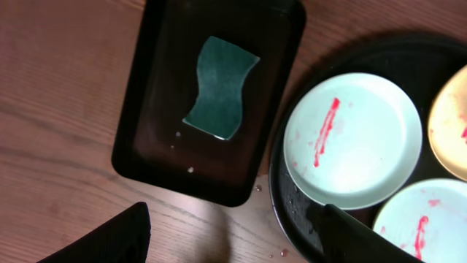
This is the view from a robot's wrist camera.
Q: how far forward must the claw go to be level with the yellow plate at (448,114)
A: 22.4 centimetres
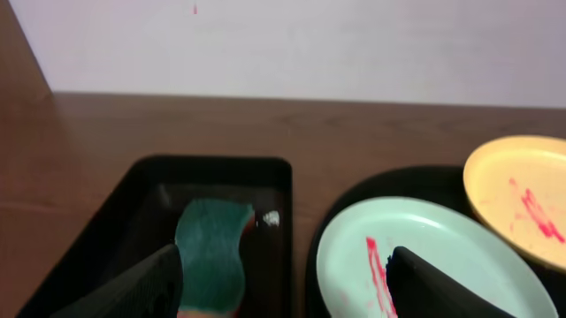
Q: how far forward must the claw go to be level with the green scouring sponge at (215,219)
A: 15.2 centimetres
